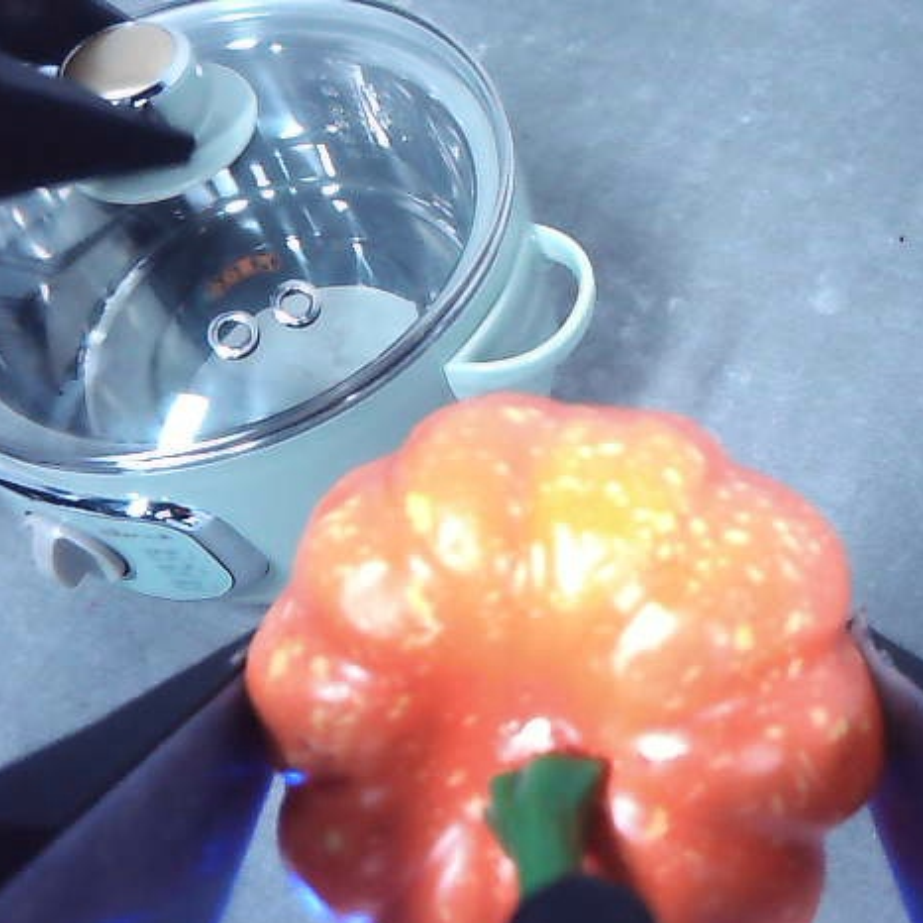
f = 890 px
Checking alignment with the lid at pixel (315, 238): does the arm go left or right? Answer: Left
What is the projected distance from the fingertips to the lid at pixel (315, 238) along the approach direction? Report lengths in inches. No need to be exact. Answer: 14 inches
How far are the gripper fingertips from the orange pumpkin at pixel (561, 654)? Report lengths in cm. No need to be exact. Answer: 5 centimetres
